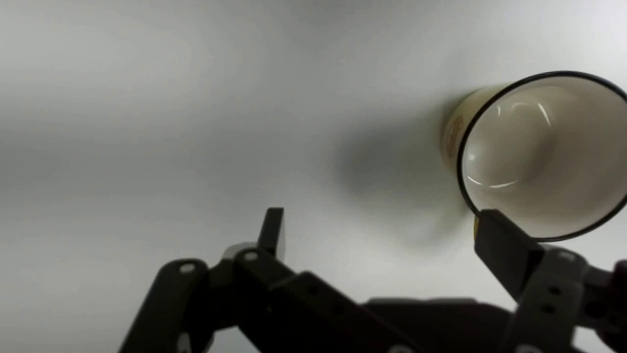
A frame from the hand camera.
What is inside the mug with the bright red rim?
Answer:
The mug's rim is black, not red.
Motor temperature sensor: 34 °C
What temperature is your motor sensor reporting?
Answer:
34 °C
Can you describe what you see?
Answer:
I see a cream-coloured mug with a dark rim on a plain pale grey surface, with the black fingers of my gripper in the foreground.
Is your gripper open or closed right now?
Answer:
It is open.
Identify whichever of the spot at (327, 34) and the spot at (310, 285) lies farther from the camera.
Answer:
spot at (327, 34)
